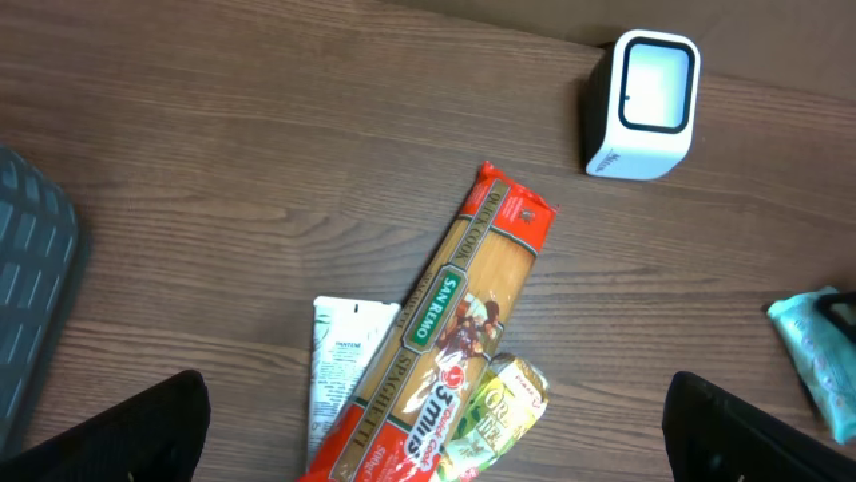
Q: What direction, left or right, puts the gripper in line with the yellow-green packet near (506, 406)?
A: right
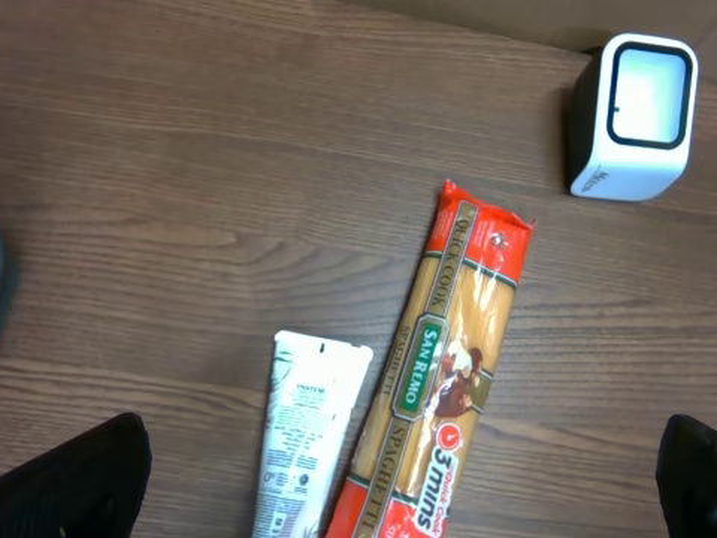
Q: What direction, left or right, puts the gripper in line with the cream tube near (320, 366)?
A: left
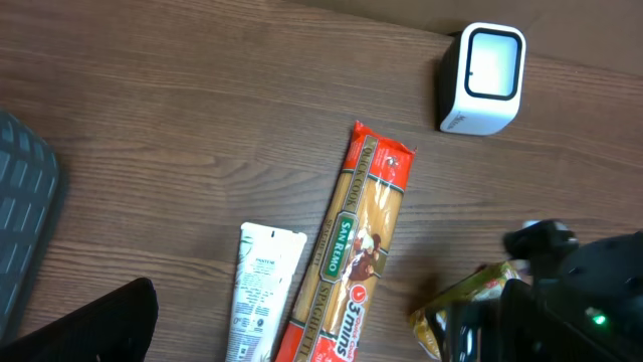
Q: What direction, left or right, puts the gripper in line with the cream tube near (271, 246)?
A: left
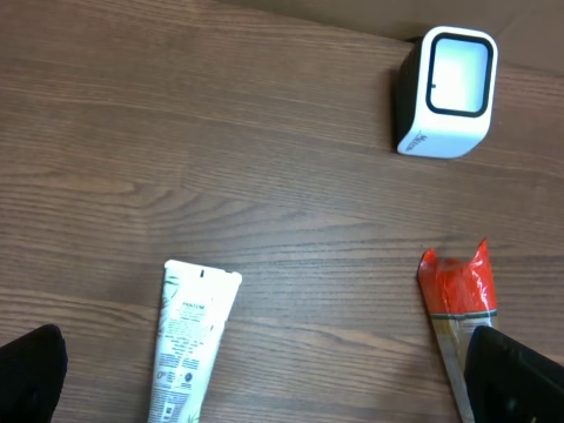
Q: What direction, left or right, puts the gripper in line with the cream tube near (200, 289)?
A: left
